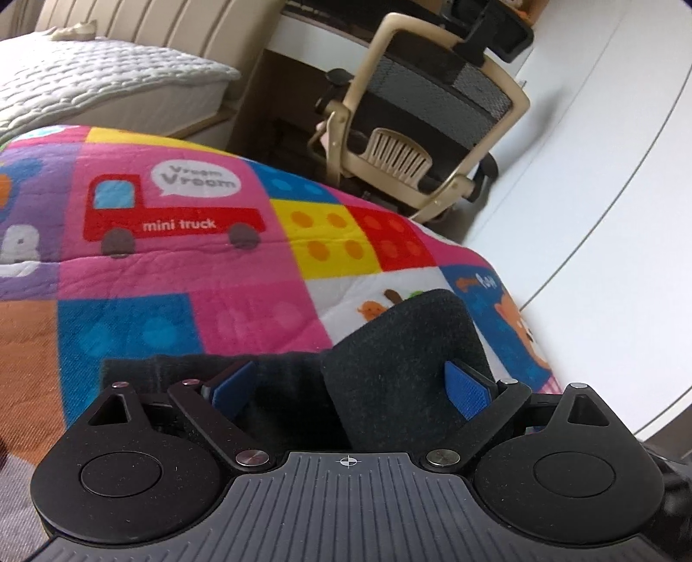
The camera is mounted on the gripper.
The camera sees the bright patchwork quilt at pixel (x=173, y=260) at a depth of 20.5 centimetres.
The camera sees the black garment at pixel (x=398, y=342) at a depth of 13.6 centimetres.
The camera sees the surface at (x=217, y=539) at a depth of 3.7 centimetres.
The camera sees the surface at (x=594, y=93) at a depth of 53.2 centimetres.
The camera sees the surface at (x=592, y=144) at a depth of 52.7 centimetres.
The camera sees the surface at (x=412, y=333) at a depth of 13.6 centimetres.
